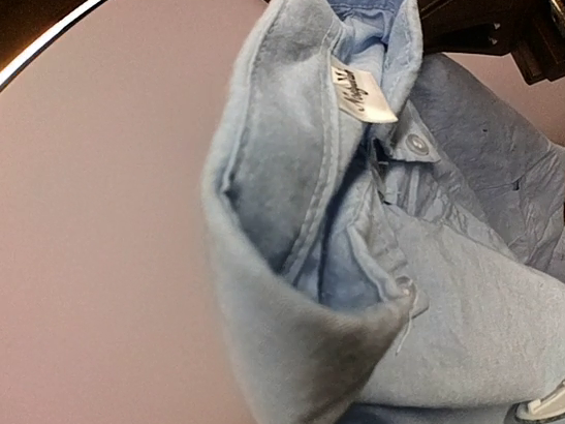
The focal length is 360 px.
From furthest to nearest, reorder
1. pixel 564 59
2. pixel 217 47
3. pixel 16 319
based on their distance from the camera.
pixel 217 47
pixel 16 319
pixel 564 59

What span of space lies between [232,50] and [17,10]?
211.2 cm

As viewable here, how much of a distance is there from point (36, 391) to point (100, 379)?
12.8 cm

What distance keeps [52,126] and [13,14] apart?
2.058 m

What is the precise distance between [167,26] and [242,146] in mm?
750

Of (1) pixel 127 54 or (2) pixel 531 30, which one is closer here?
(2) pixel 531 30

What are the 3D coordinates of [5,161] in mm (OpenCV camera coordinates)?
(-500, -92, 502)

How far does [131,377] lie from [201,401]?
0.443ft

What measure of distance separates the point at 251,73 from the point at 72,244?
0.585 metres

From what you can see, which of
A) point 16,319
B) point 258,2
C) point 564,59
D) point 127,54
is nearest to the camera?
point 564,59

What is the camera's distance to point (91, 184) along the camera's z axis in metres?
0.570

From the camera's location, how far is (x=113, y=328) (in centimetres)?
54.3

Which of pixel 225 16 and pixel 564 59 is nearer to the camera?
pixel 564 59

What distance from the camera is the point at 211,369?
59.4 centimetres

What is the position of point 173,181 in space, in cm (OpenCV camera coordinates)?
(-20.2, -5.7, 63.4)

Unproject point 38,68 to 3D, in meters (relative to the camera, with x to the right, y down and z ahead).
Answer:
(-0.482, -0.284, 0.548)

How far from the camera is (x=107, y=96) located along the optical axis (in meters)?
0.604

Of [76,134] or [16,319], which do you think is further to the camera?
[76,134]

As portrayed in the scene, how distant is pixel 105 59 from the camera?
61.3 cm

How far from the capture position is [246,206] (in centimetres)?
9.1

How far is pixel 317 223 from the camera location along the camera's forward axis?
0.092 meters

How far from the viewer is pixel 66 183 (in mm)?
551

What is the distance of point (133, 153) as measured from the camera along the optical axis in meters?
0.612
